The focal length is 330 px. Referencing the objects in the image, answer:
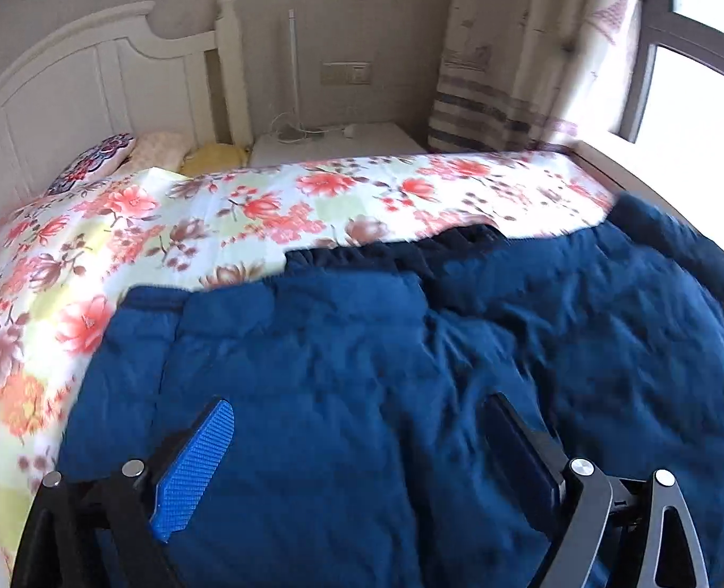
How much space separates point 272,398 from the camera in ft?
0.521

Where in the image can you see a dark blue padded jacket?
(357, 333)

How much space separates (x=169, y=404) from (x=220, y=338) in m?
0.051

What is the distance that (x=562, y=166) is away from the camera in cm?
50.6

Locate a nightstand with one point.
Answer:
(336, 142)

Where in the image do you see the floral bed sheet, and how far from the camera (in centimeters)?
[251,200], 38.4 centimeters

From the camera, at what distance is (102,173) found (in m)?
0.633

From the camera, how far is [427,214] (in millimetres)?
362

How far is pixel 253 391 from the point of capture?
16.1 cm

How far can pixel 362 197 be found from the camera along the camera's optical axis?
1.263 ft

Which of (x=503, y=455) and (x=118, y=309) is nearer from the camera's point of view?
(x=503, y=455)

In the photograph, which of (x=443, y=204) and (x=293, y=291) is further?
(x=443, y=204)

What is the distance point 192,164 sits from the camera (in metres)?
0.844

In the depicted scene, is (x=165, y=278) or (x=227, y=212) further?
(x=227, y=212)

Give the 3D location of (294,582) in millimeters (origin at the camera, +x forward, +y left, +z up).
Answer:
(97, 29, -122)

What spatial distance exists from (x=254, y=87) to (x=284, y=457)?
112.4 cm

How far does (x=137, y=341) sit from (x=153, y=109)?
1066 millimetres

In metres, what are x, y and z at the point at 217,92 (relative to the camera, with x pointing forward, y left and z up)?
(0.850, 0.465, 0.667)

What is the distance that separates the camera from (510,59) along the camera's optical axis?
63.2cm

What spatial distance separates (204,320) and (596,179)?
688 millimetres
